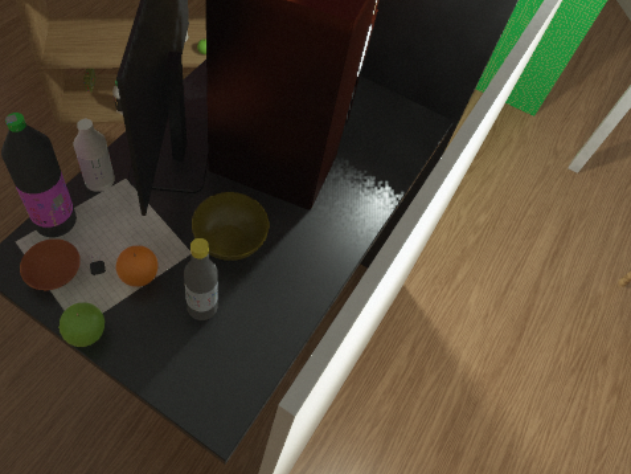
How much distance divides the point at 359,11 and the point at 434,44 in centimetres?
53.4

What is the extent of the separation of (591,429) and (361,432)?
0.74 m

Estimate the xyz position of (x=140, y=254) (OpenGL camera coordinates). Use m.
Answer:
(-0.337, -0.034, -1.118)

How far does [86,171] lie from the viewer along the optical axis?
1208mm

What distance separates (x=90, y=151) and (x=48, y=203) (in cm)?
13.7

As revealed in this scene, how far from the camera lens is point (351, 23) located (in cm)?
89.7

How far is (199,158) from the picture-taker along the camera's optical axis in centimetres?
134.1

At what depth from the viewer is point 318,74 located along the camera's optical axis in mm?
1000

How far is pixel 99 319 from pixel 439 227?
1580 mm

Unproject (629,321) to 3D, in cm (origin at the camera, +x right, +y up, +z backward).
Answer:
(110.3, -29.3, -226.0)

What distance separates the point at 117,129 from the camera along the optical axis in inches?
94.68

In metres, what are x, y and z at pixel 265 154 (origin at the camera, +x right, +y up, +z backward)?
(-0.106, 0.171, -1.218)

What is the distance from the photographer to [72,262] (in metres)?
1.16

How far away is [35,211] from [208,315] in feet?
1.30

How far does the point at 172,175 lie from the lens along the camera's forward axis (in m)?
1.30

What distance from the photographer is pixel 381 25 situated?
1424mm

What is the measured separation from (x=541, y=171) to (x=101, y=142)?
197.9 cm

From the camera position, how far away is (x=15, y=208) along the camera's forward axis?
2.14 m
